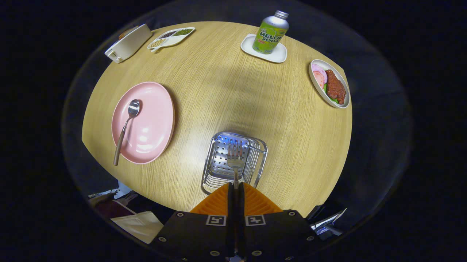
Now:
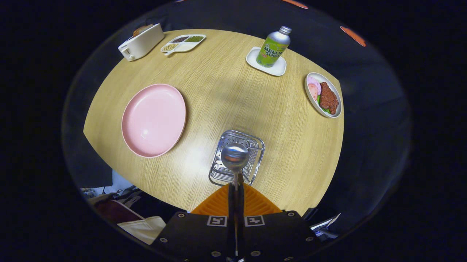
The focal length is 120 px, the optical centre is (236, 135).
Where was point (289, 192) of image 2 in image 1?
[296, 191]
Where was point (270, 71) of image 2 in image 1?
[269, 58]
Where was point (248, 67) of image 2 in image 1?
[244, 55]
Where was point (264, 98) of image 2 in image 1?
[264, 87]
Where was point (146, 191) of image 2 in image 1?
[146, 196]
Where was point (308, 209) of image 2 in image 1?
[315, 206]
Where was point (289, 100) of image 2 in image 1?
[293, 90]
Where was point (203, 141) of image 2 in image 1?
[197, 141]
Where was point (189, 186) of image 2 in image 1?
[187, 190]
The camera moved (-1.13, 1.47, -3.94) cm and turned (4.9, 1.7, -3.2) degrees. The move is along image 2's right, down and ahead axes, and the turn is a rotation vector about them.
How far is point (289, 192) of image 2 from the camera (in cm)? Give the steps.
Same point in image 1: (296, 191)
Lens distortion: too large to triangulate
Depth by eye ≈ 28.4 cm
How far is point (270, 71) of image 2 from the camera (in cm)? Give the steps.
Same point in image 1: (269, 58)
Lens distortion: too large to triangulate
Depth by eye ≈ 31.0 cm
